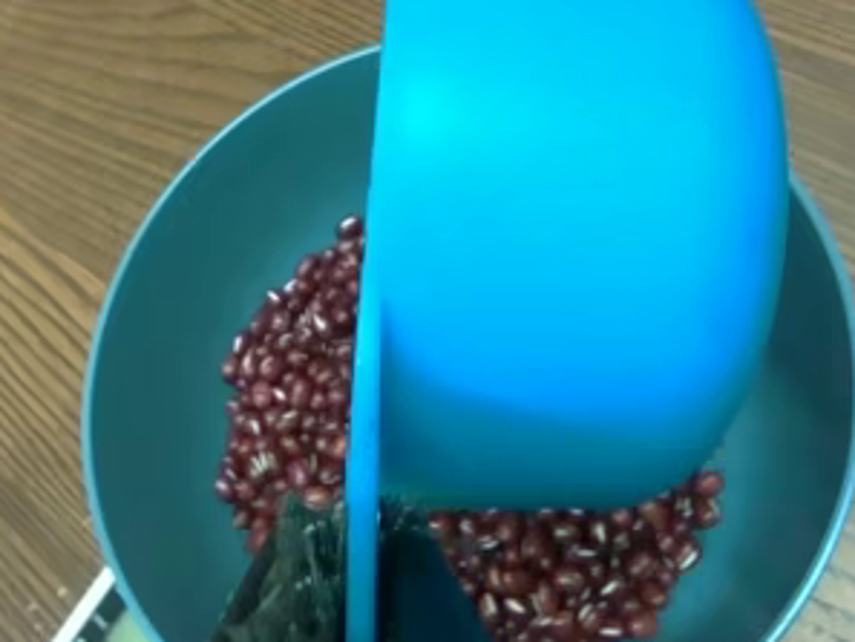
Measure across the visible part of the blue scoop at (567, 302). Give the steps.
Actual size ≈ 4.4 cm
Edges: (363, 284), (767, 321)
Apparent size = √((767 − 363)² + (321 − 284)²) = 406 px
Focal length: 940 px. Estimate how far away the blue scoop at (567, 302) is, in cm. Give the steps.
Depth = focal length × actual size / apparent size = 940 × 4.4 / 406 = 10.2 cm
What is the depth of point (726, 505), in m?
0.22
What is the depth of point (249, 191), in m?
0.26
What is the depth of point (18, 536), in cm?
31.5
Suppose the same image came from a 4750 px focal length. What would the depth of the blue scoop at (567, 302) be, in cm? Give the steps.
Depth = focal length × actual size / apparent size = 4750 × 4.4 / 406 = 51.5 cm
